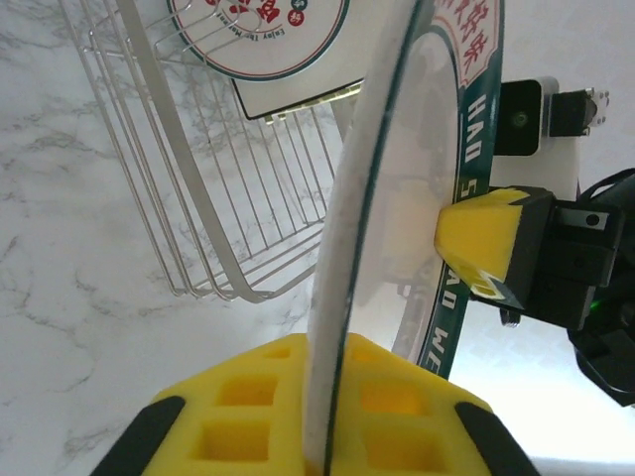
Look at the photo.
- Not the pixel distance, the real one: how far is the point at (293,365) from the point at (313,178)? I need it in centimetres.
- roughly 51.4 cm
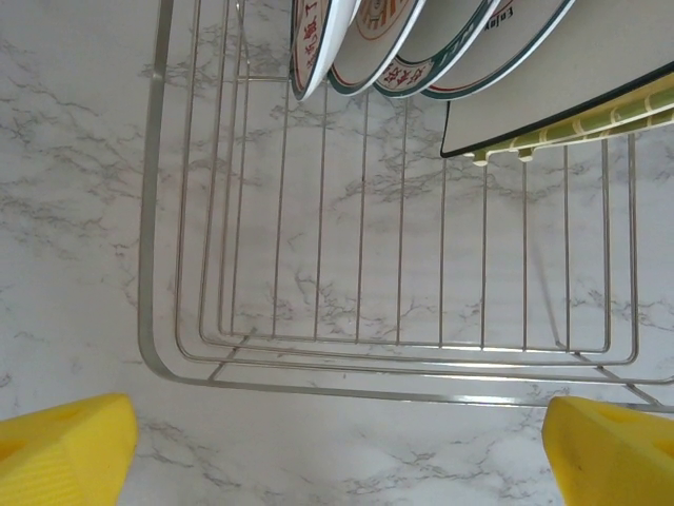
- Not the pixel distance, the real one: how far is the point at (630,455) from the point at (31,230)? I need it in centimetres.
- roughly 40.4 cm
